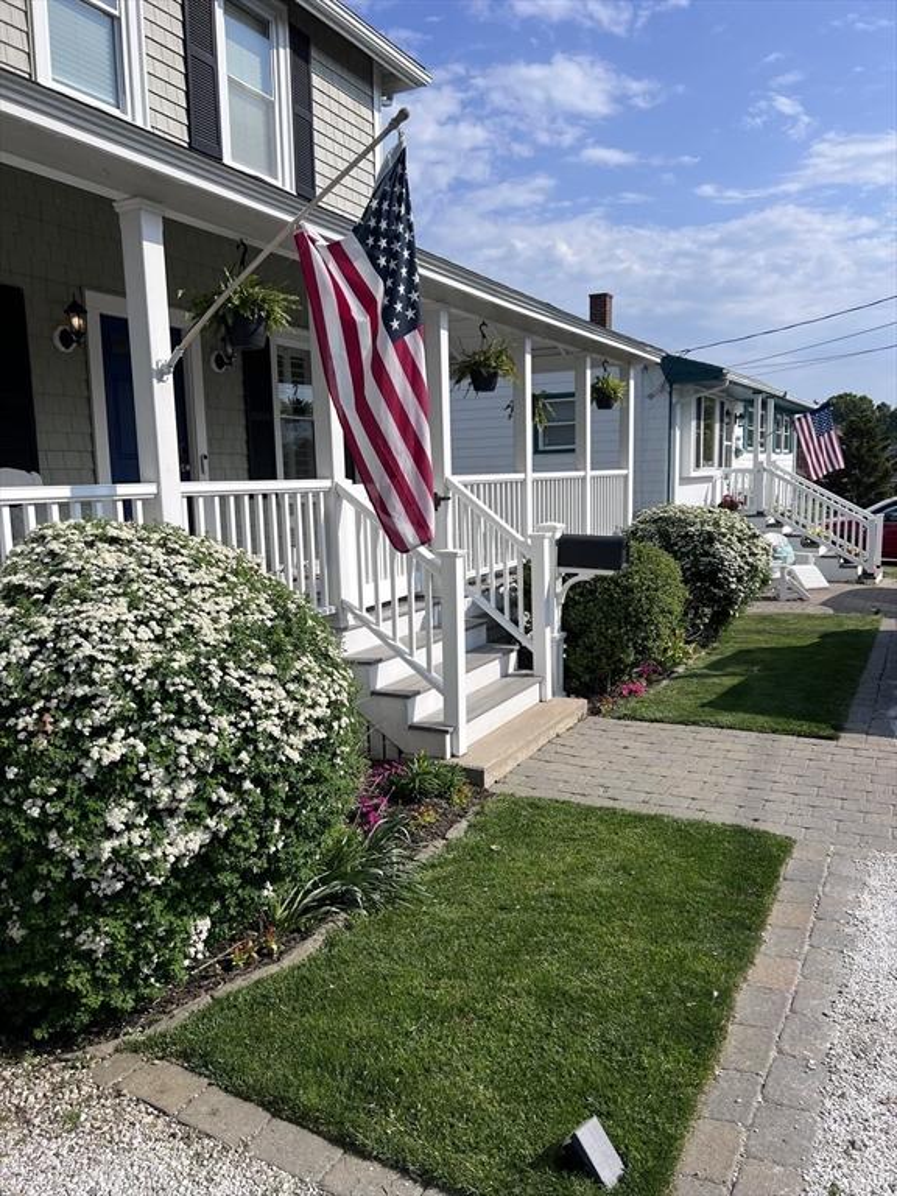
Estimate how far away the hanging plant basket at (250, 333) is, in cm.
610.2
